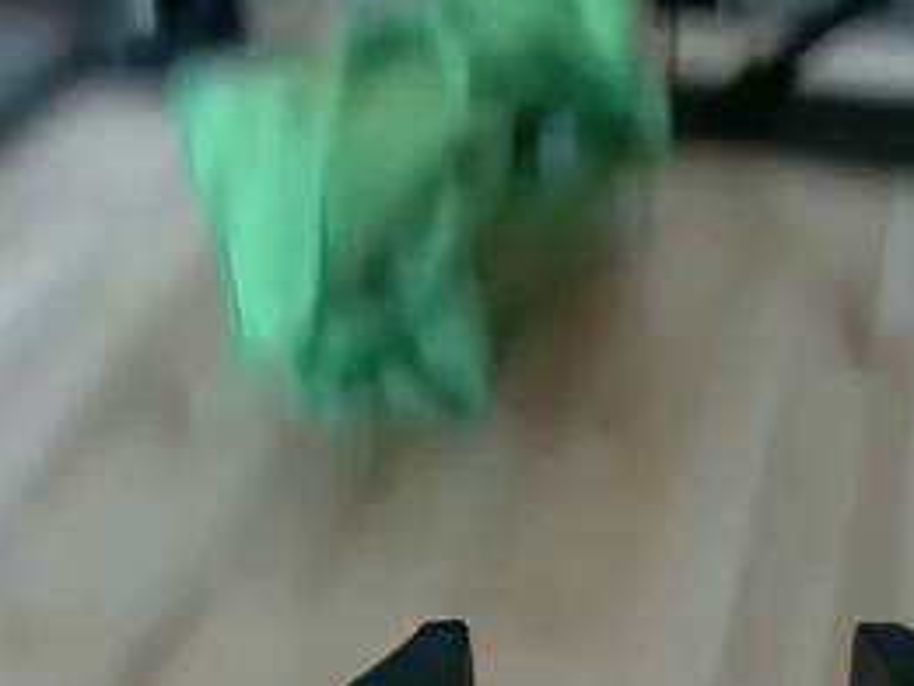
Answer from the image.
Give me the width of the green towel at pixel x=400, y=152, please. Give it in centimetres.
Around 23.2 cm.
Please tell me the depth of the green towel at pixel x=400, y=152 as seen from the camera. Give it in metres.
Around 0.502 m.
